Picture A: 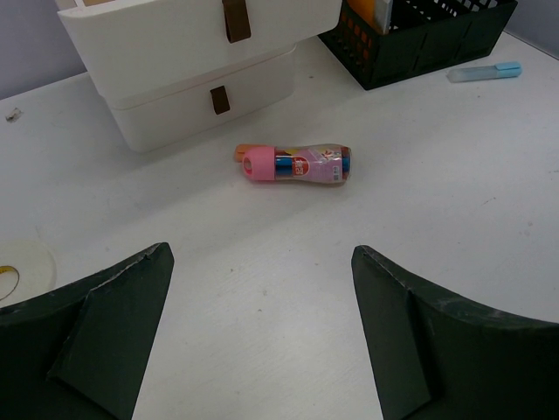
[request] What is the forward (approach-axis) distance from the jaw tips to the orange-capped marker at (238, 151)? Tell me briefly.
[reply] Something like 26.9 cm.
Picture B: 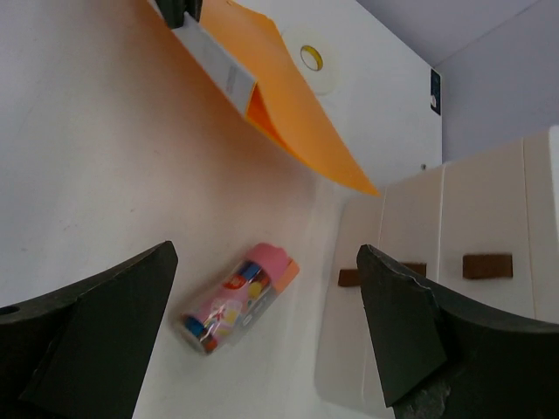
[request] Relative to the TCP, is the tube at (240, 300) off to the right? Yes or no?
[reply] no
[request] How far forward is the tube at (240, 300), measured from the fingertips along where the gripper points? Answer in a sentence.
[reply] The tube at (240, 300) is 5.9 cm ahead.
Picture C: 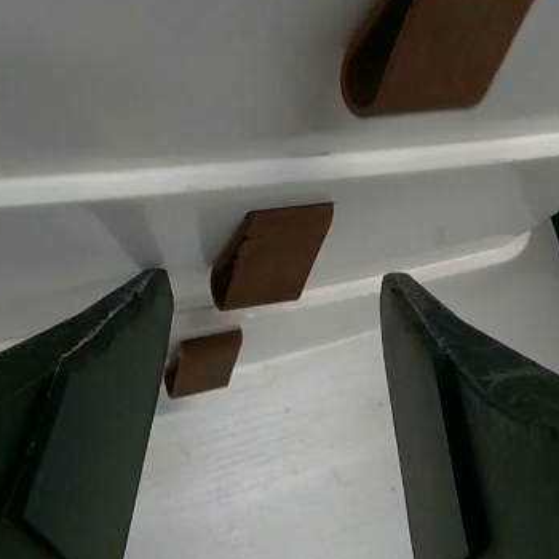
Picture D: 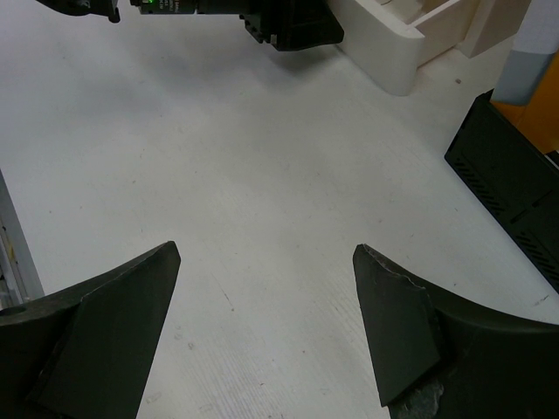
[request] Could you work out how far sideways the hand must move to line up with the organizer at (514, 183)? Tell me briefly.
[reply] Approximately 18.4 cm to the right.
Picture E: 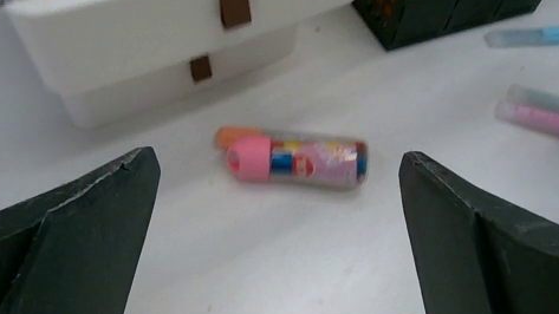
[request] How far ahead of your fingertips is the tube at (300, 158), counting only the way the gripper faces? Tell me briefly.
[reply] Approx. 15.8 cm.
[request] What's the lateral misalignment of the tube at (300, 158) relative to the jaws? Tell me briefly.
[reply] Estimate: 1.1 cm to the right.
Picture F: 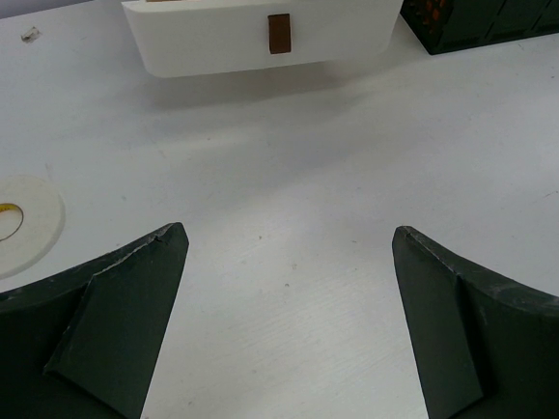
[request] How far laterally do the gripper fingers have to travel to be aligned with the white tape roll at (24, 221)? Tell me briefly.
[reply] Approximately 26.7 cm to the left.
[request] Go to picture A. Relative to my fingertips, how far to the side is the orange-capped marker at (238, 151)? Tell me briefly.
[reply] Maybe 4.3 cm to the left.
